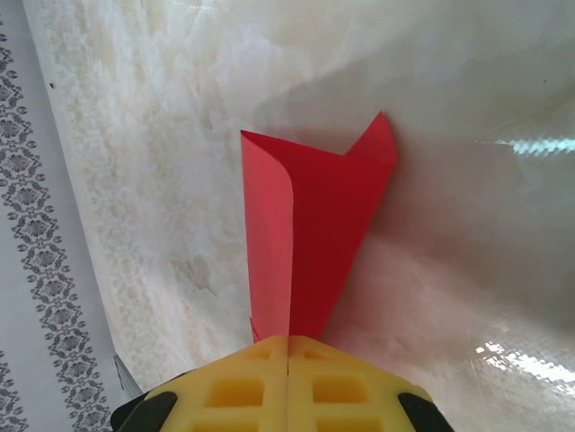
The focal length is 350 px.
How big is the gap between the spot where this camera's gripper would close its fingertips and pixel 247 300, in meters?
0.11

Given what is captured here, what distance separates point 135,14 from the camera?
227mm

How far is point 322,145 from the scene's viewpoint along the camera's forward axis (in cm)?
12.6

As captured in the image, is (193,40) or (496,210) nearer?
(496,210)

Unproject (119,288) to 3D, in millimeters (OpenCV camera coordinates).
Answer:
(-231, 94, 483)

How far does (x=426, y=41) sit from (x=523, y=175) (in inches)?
1.62

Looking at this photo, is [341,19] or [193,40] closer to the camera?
[341,19]

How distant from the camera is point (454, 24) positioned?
84mm

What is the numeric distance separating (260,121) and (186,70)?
0.236 ft

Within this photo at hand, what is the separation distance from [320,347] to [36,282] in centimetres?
70.9

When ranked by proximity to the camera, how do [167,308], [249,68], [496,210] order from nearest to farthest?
1. [496,210]
2. [249,68]
3. [167,308]

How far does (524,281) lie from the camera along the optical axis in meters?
0.09

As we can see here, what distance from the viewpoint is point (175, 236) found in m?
0.27

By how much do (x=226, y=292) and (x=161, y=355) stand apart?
9.05 inches

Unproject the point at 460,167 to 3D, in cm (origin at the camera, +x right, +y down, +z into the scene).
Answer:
(4.5, -1.4, 9.1)

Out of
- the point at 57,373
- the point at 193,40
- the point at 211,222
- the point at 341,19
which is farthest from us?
the point at 57,373

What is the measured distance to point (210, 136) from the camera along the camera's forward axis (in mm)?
188

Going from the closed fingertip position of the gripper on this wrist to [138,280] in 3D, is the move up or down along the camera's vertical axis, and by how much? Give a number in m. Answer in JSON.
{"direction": "down", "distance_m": 0.032}

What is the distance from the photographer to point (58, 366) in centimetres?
65.2

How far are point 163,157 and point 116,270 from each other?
0.29 metres

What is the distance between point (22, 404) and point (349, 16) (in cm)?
82.1

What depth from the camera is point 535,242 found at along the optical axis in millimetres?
82

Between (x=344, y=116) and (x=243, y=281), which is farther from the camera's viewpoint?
(x=243, y=281)

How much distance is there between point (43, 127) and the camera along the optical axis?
1.981ft

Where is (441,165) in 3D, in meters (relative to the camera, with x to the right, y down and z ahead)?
(0.042, -0.015, 0.095)

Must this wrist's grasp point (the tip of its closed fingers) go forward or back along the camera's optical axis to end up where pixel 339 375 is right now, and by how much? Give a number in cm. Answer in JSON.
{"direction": "back", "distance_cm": 2.4}

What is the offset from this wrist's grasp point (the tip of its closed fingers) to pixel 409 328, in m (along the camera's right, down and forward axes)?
(0.039, 0.001, 0.023)
